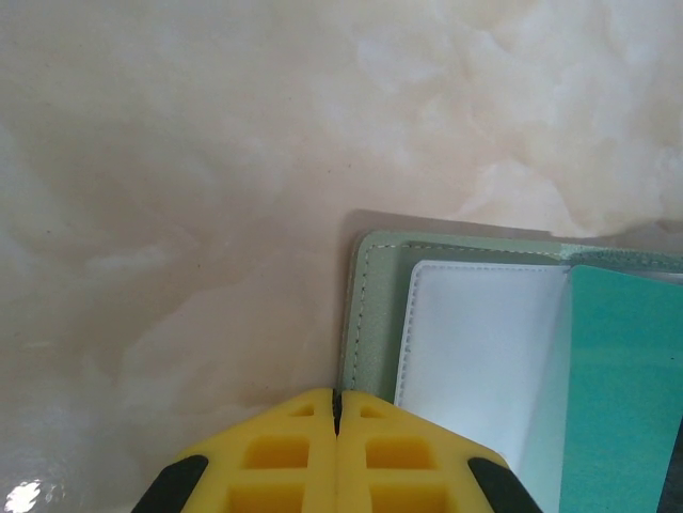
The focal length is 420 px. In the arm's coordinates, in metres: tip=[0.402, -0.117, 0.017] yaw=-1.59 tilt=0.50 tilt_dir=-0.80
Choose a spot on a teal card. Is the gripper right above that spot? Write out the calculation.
Teal card: pixel (624, 412)
Where the gripper would land: (334, 408)
Error right in the image ~ 0.081 m
Error up in the image ~ -0.009 m
Image right, in the arm's axes = (cos(yaw), sin(yaw)) = (cos(-1.59), sin(-1.59)) = (-0.019, -1.000)
Image up, in the arm's axes = (-sin(yaw), cos(yaw)) = (1.000, -0.019)
Move = error right * image right + error up * image up = 0.081 * (-0.019, -1.000) + (-0.009) * (1.000, -0.019) = (-0.011, -0.081) m
Goal = tip + move = (0.402, -0.117) + (-0.011, -0.081) = (0.391, -0.198) m
Distance to move = sqrt((-0.011)**2 + (-0.081)**2) = 0.082 m
Lined up (within 0.02 m)? 0.082 >= 0.02, so no
